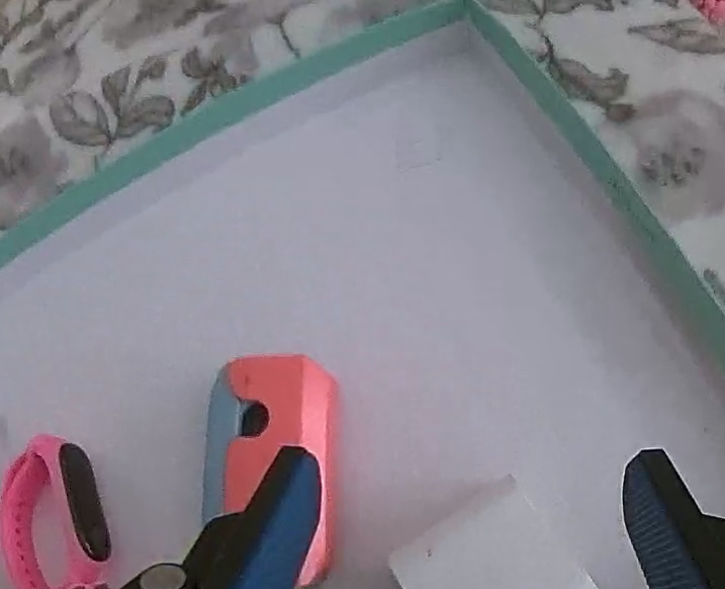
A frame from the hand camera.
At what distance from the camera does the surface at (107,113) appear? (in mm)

about 288 millimeters

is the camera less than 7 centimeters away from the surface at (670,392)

nope

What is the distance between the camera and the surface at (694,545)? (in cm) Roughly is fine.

about 8 centimeters

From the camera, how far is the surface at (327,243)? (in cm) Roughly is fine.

about 23 centimeters

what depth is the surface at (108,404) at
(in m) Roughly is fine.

about 0.22 meters

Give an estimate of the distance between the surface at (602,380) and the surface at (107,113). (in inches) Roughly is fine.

about 10 inches

